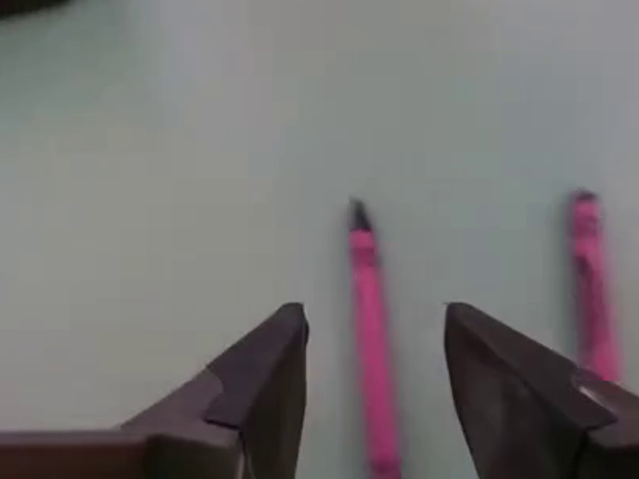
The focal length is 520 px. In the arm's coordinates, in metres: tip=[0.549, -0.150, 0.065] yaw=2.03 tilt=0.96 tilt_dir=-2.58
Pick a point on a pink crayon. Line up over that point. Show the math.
Pink crayon: pixel (378, 387)
Spot straight below the gripper: (385, 388)
Gap right in the image: about -0.001 m
Gap up in the image: about 0.000 m
Image right, in the arm's axes = (cos(yaw), sin(yaw)) = (cos(2.03), sin(2.03)) = (-0.443, 0.896)
Image up, in the arm's axes = (-sin(yaw), cos(yaw)) = (-0.896, -0.443)
Move = gap right * image right + gap up * image up = -0.001 * (-0.443, 0.896) + 0.000 * (-0.896, -0.443) = (0.000, -0.001) m
Goal = tip + move = (0.549, -0.150) + (0.000, -0.001) = (0.549, -0.151) m
Length of the move = sqrt(0.000^2 + (-0.001)^2) = 0.001 m
Lined up already (within 0.02 m)? 0.001 < 0.02, so yes
